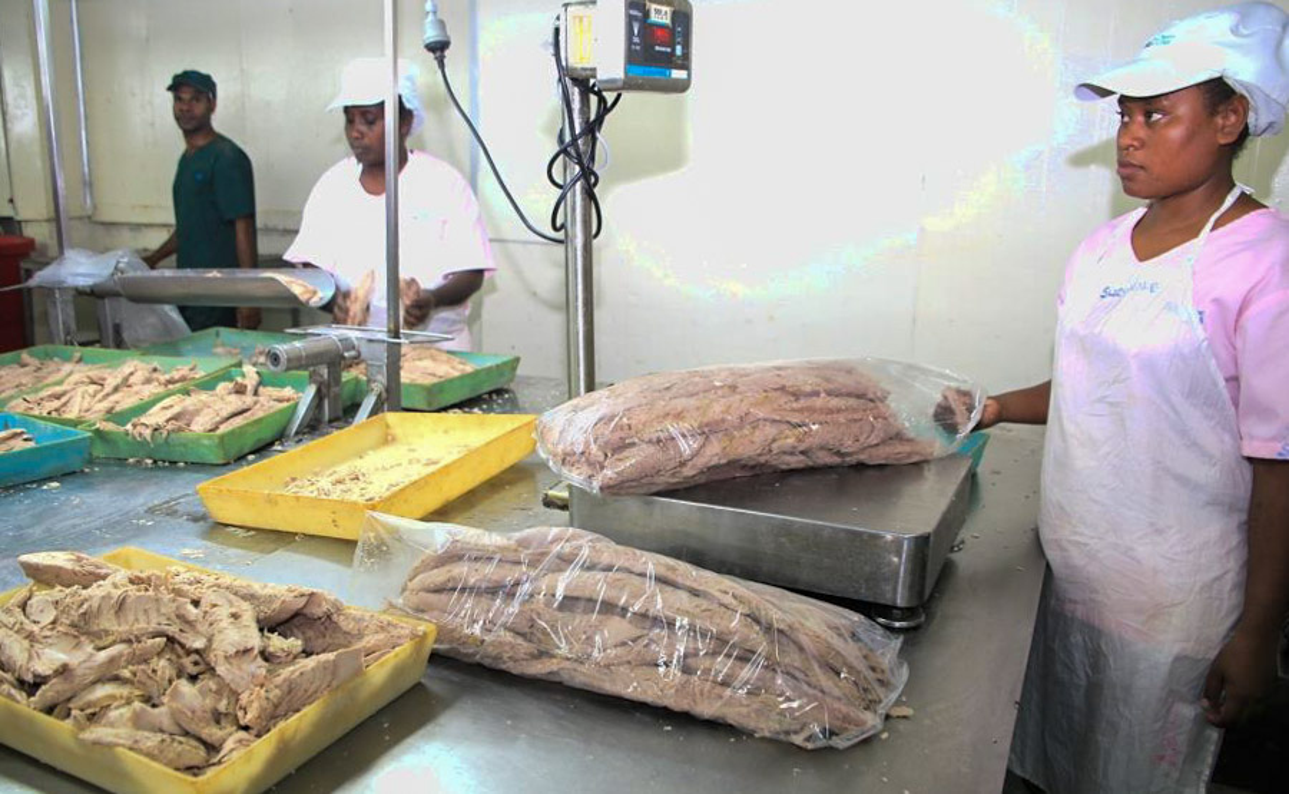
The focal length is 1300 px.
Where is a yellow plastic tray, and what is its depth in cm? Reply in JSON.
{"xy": [407, 499], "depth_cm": 187.2}
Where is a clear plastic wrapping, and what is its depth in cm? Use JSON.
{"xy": [638, 629], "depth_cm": 146.2}
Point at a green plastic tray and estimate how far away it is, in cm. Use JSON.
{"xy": [202, 442], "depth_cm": 220.7}
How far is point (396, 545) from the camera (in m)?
1.634
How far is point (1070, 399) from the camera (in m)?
1.957
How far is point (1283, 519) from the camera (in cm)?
178.7
